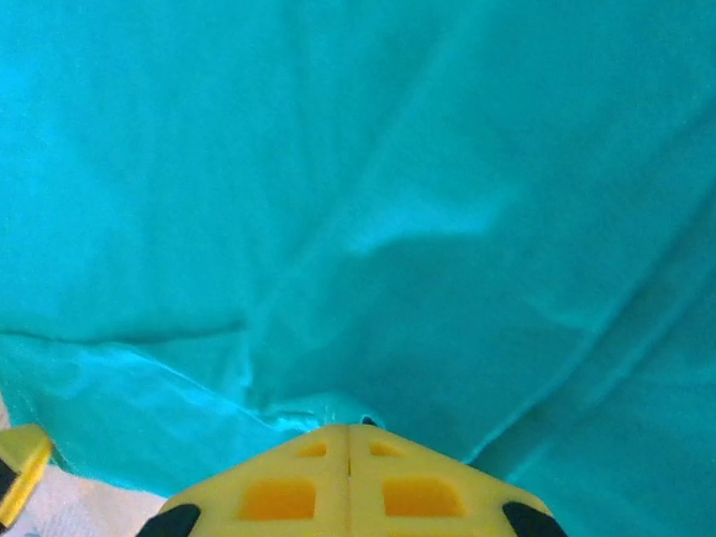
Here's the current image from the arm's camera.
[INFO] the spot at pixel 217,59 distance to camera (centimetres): 14
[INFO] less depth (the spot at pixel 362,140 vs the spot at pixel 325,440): spot at pixel 325,440
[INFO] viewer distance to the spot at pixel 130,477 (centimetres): 28
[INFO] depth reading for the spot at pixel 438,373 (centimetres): 12
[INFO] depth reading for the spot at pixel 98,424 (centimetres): 28
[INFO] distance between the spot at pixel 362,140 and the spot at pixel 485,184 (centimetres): 3
